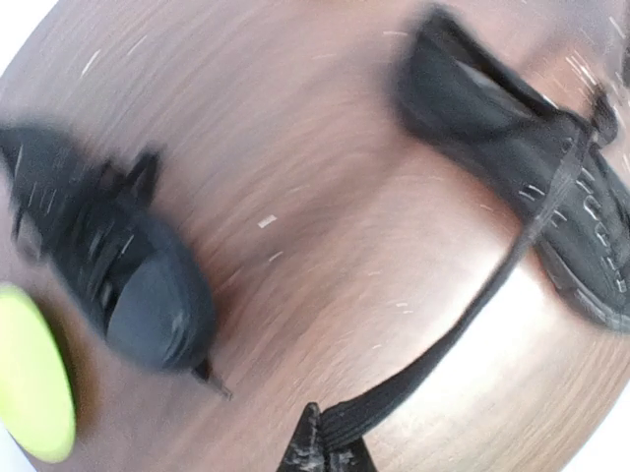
the shoe at x=536, y=167 vs the spot at x=324, y=61 closest: shoe at x=536, y=167
depth reading for the spot at x=181, y=96 (centimeters): 21
distance camera to the spot at x=111, y=181 (centimeters): 17
the spot at x=371, y=86 distance from viewpoint (centimeters): 20
the spot at x=104, y=390 z-depth (centimeters): 20
